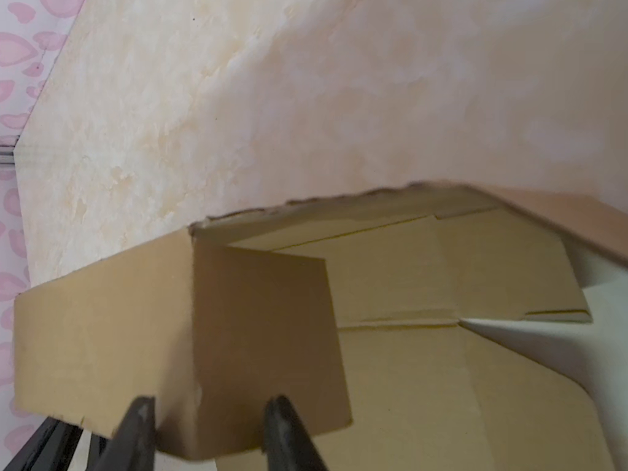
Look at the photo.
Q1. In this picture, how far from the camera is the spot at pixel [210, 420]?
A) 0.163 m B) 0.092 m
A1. B)

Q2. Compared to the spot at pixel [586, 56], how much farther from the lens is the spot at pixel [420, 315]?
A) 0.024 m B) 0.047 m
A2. B)

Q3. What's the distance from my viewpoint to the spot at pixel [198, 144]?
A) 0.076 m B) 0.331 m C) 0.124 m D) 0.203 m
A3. B)

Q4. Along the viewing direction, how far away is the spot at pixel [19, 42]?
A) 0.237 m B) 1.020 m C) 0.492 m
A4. C)

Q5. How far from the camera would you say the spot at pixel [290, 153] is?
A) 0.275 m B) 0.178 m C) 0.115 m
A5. A)

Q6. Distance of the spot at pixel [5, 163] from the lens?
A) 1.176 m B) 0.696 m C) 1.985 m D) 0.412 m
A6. B)

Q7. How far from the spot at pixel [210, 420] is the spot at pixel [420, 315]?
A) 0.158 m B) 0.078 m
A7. A)

